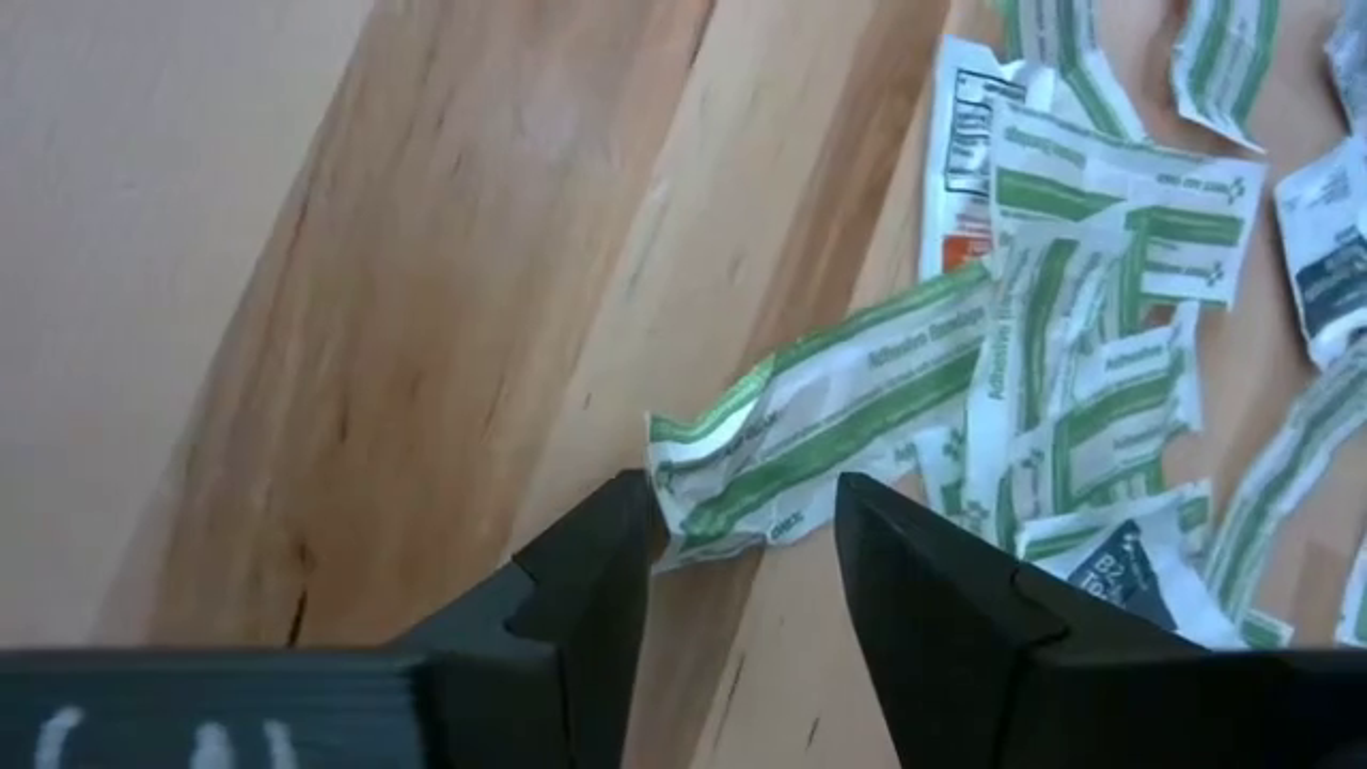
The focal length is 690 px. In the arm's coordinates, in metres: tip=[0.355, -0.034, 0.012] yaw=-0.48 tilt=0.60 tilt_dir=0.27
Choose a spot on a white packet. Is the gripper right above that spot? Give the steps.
White packet: pixel (1321, 193)
Spot straight below the gripper: (735, 507)
Gap right in the image: about 0.182 m
Gap up in the image: about 0.077 m
Image right, in the arm's axes = (cos(yaw), sin(yaw)) = (cos(-0.48), sin(-0.48)) = (0.887, -0.462)
Image up, in the arm's axes = (-sin(yaw), cos(yaw)) = (0.462, 0.887)
Move = gap right * image right + gap up * image up = 0.182 * (0.887, -0.462) + 0.077 * (0.462, 0.887) = (0.197, -0.016) m
Target = tip + move = (0.355, -0.034) + (0.197, -0.016) = (0.552, -0.050) m
Length of the move = sqrt(0.197^2 + (-0.016)^2) = 0.198 m
Lined up (within 0.02 m)? 0.198 >= 0.02, so no
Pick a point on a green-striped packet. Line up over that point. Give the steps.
Green-striped packet: pixel (819, 417)
Spot straight below the gripper: (735, 507)
Gap right in the image: about 0.016 m
Gap up in the image: about 0.015 m
Image right, in the arm's axes = (cos(yaw), sin(yaw)) = (cos(-0.48), sin(-0.48)) = (0.887, -0.462)
Image up, in the arm's axes = (-sin(yaw), cos(yaw)) = (0.462, 0.887)
Move = gap right * image right + gap up * image up = 0.016 * (0.887, -0.462) + 0.015 * (0.462, 0.887) = (0.021, 0.006) m
Target = tip + move = (0.355, -0.034) + (0.021, 0.006) = (0.376, -0.028) m
Length of the move = sqrt(0.021^2 + 0.006^2) = 0.022 m
Lined up already (within 0.02 m)? 0.022 >= 0.02, so no
